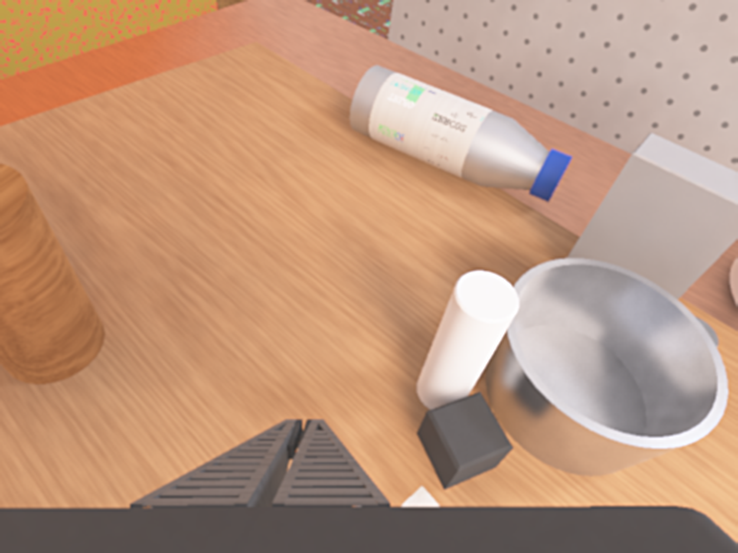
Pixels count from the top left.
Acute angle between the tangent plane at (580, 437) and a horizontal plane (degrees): 84°
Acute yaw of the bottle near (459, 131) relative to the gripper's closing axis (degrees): 30°
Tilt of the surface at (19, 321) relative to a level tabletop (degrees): 90°
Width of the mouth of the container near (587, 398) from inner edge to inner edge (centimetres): 8 centimetres
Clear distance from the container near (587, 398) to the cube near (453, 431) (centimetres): 1 centimetre
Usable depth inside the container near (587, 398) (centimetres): 4 centimetres
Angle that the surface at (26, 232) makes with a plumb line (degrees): 0°
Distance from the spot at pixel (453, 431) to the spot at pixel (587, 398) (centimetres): 8 centimetres
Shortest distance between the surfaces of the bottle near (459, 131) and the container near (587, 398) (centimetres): 8 centimetres
